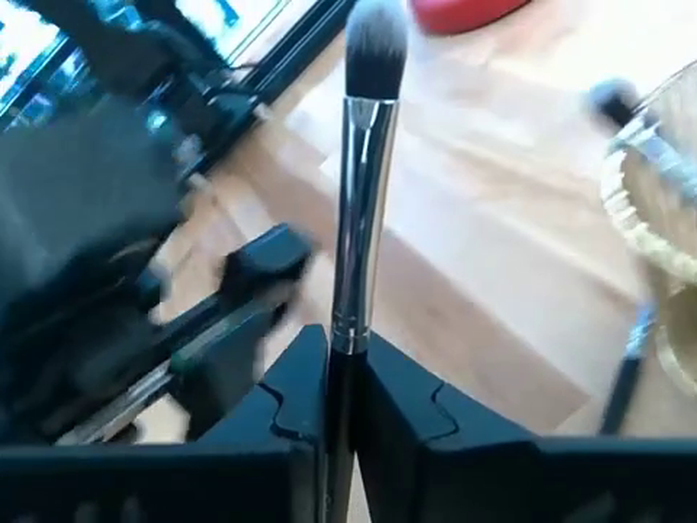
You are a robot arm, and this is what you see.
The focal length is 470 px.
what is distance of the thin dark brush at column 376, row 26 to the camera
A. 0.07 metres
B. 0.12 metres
A
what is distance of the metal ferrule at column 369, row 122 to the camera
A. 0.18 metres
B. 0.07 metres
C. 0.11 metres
B
